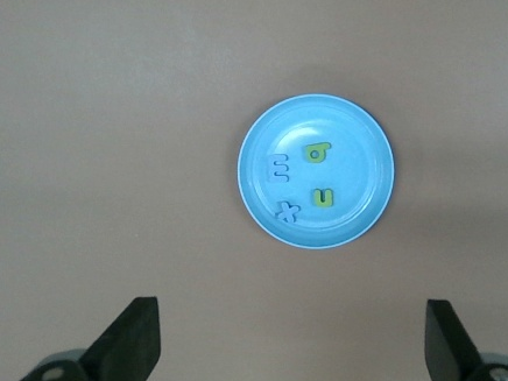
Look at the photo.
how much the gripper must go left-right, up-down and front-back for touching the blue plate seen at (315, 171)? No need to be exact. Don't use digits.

zero centimetres right; zero centimetres up; forty-four centimetres forward

